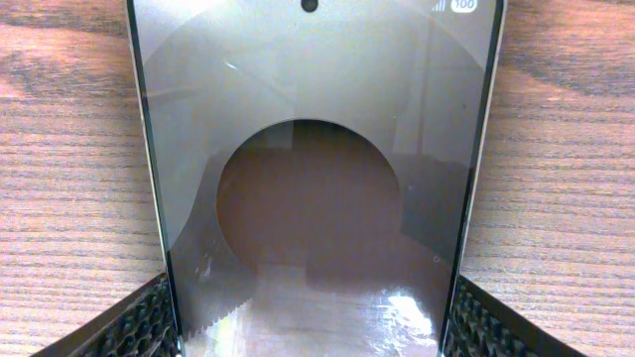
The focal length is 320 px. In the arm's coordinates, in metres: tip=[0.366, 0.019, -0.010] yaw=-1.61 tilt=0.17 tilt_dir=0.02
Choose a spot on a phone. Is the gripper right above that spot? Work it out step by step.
Phone: pixel (317, 169)
Going straight down, the gripper lands at: (316, 292)
Offset right in the picture: about 0.000 m
Offset up in the picture: about 0.041 m
Picture right, in the arm's axes = (cos(yaw), sin(yaw)) = (cos(-1.61), sin(-1.61)) = (-0.039, -0.999)
Picture up, in the arm's axes = (-sin(yaw), cos(yaw)) = (0.999, -0.039)
Move = offset right * picture right + offset up * picture up = 0.000 * (-0.039, -0.999) + 0.041 * (0.999, -0.039) = (0.041, -0.002) m
Goal = tip + move = (0.366, 0.019) + (0.041, -0.002) = (0.407, 0.017) m
Length of the move = sqrt(0.041^2 + (-0.002)^2) = 0.041 m
Lined up (within 0.02 m)? 0.041 >= 0.02, so no
